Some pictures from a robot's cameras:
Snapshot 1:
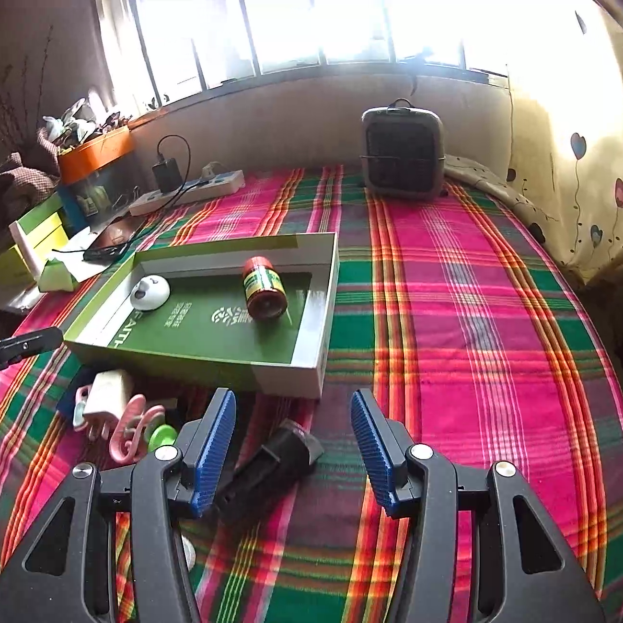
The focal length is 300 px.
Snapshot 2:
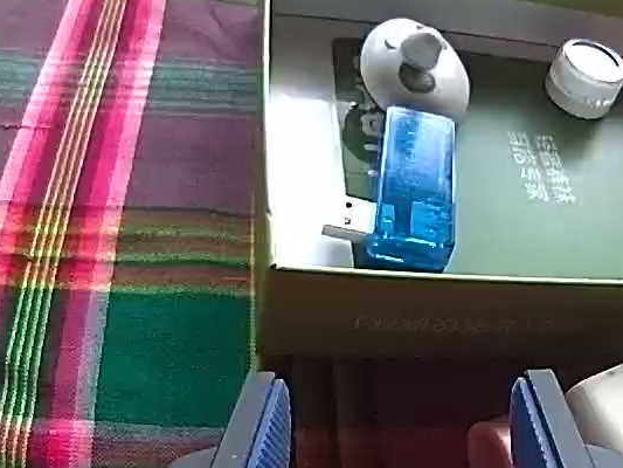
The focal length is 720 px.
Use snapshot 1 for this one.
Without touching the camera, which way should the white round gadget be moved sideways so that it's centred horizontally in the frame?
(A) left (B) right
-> (B)
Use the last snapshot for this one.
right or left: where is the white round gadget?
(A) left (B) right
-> (B)
